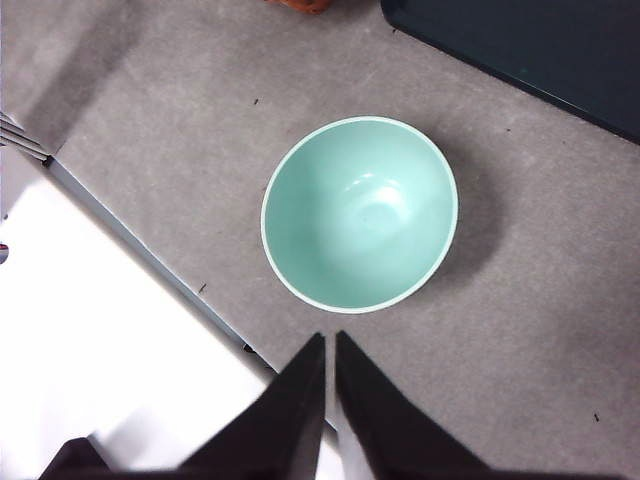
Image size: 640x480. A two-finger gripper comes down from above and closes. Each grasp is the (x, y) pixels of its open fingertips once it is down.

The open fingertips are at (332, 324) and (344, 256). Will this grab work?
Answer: Yes

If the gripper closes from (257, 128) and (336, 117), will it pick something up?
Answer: No

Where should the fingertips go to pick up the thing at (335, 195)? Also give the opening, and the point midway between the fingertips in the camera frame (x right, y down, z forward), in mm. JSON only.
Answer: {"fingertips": [[259, 218], [339, 216]], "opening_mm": 62, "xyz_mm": [-21, -15, 320]}

